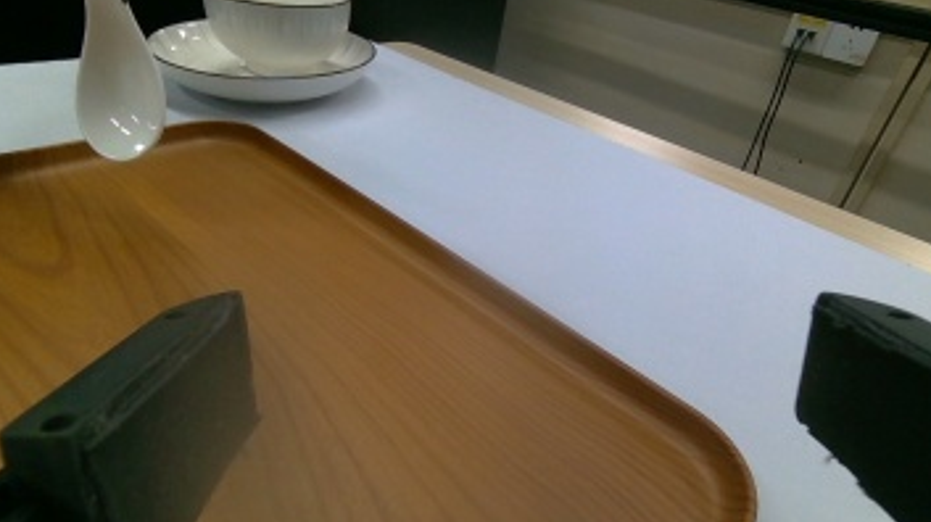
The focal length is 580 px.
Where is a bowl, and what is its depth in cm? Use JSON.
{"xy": [278, 17], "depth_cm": 42.1}
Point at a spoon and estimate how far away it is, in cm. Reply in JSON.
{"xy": [120, 98], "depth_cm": 26.3}
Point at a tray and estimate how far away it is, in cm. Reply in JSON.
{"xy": [465, 460], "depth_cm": 19.5}
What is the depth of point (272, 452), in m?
0.189
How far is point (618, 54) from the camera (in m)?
1.482
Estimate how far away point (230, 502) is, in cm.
17.3
